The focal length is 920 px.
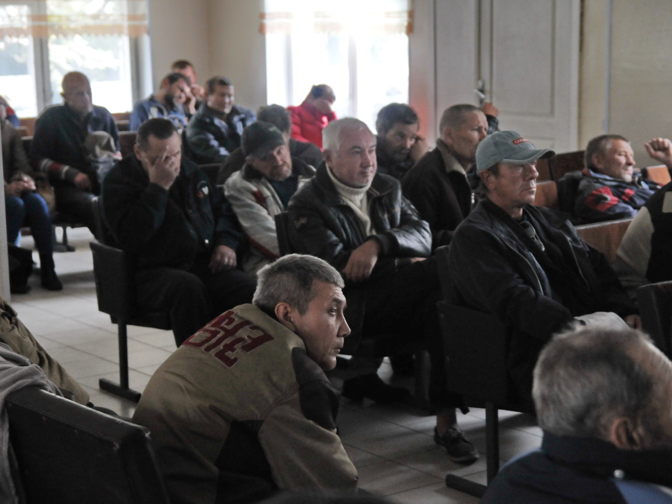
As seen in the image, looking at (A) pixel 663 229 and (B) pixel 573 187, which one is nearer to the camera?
(A) pixel 663 229

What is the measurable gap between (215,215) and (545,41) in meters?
3.77

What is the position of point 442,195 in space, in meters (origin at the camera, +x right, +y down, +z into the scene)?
(0.43, -0.22, 3.71)

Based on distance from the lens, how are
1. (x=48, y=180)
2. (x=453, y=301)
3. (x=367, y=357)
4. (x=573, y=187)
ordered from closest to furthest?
(x=453, y=301), (x=367, y=357), (x=573, y=187), (x=48, y=180)

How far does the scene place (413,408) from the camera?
352 centimetres

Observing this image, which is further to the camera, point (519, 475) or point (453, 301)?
point (453, 301)

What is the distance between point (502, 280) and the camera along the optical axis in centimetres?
254

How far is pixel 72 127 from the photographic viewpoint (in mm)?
6024

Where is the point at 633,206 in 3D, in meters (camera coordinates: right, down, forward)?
(1.35, -0.21, 4.22)

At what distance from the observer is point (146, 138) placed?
3616 millimetres

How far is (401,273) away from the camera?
131 inches

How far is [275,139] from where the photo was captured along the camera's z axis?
3.76 m

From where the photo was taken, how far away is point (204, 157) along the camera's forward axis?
6317 millimetres

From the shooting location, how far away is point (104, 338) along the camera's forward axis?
15.3ft

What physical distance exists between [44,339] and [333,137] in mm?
2088

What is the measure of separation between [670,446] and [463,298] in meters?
1.53

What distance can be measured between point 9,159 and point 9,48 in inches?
180

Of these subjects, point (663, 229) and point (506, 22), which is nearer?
point (663, 229)

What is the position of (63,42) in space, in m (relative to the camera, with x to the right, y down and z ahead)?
(-2.99, -2.30, 10.14)

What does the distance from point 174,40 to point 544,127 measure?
512 cm

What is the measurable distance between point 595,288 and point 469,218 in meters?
0.48

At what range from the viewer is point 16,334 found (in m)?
2.31

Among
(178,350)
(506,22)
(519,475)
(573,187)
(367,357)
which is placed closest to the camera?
(519,475)
